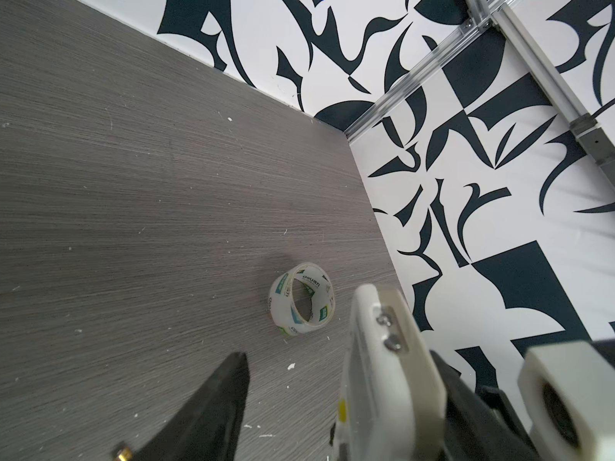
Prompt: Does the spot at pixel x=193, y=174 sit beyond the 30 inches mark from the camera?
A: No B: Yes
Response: A

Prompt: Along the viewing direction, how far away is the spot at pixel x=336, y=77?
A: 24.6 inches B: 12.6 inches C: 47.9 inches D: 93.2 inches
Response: A

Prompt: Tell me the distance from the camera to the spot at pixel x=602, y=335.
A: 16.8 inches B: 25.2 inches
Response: A

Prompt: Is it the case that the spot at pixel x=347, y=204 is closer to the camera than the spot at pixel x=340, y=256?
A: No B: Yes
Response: A

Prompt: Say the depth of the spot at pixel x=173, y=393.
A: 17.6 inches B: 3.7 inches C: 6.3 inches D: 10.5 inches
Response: D

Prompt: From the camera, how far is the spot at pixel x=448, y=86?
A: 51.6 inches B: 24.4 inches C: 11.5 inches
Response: B

